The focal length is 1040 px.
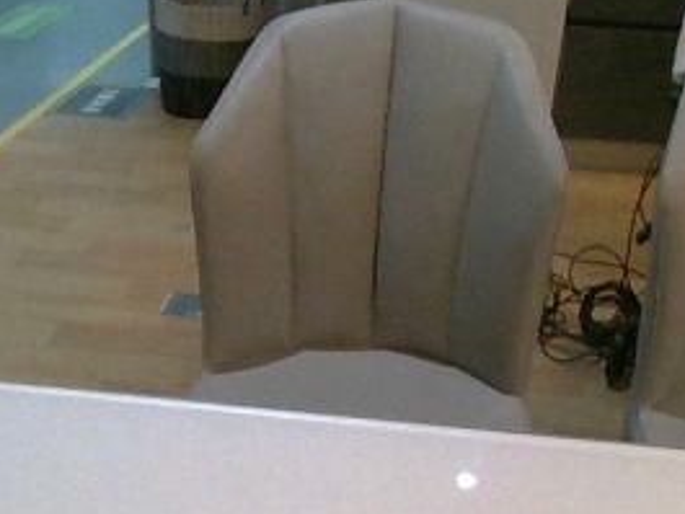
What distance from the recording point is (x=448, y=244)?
55.29 inches

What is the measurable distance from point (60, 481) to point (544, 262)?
0.77 metres

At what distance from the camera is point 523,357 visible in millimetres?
1363

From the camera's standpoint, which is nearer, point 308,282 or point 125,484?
point 125,484

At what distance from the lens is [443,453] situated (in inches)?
29.60

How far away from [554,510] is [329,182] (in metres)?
0.79

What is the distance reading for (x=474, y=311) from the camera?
1.40 metres

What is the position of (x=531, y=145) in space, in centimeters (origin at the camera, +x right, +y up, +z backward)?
(22.8, 13.1, -128.4)

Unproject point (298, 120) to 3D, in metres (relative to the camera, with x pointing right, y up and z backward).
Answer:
(-0.059, 0.177, -1.393)

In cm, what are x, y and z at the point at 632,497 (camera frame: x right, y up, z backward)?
(20.4, -16.9, -71.4)

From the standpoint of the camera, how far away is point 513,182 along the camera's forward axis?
1.31 meters

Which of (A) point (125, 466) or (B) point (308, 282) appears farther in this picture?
(B) point (308, 282)

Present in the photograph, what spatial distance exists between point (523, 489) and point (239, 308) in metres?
0.75

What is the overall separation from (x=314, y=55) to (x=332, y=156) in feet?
0.43

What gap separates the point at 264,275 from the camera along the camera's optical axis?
1422 mm

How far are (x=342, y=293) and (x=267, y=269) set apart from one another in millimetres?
118

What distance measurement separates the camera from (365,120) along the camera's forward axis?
1.40m

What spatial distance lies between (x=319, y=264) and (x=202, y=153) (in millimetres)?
233

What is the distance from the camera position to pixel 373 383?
1395mm

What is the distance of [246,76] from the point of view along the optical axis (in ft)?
4.50
